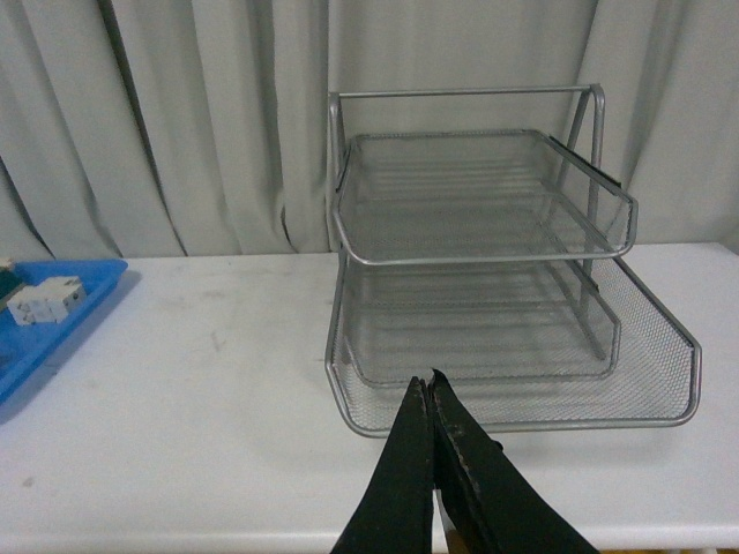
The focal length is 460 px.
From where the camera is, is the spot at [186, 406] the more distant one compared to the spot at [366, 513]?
yes

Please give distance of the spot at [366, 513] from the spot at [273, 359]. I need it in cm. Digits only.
47.8

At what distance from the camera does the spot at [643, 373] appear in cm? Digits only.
36.3

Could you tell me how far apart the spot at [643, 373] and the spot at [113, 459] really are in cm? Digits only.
46.2

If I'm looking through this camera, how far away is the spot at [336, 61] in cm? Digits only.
56.4

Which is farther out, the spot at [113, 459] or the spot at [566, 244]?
spot at [566, 244]

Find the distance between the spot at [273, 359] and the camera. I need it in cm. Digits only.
52.5

